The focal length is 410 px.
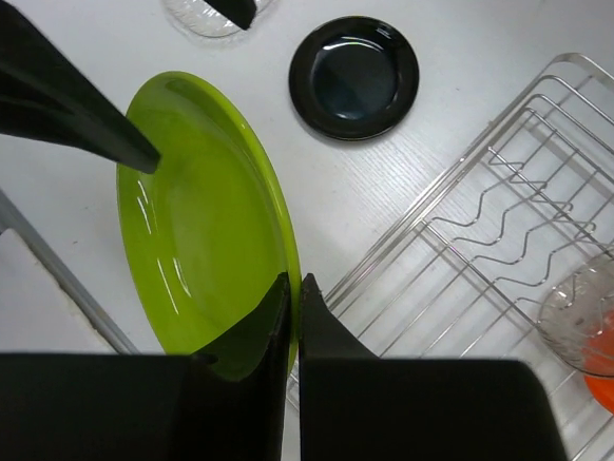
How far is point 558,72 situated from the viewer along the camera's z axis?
18.33 inches

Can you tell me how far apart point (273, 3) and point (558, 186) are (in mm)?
401

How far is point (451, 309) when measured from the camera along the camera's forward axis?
453mm

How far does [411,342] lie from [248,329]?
39.8 cm

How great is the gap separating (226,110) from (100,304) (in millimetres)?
439

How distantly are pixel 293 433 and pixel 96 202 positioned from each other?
531 mm

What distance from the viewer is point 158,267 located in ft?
0.786

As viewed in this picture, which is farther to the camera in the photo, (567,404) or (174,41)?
(174,41)

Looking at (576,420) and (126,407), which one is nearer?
(126,407)

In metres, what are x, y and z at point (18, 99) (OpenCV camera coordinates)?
(-0.094, -0.042, 0.135)

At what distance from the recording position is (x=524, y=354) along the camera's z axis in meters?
0.439

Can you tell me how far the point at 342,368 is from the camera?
33 millimetres

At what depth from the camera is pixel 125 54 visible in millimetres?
530

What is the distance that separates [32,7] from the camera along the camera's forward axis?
55.2 cm

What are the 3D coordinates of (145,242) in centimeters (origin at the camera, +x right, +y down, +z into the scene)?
(-9.3, 0.7, 23.9)

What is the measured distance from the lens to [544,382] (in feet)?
1.424

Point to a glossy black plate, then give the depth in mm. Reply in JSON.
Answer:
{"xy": [352, 78], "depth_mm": 483}

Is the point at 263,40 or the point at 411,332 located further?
the point at 263,40
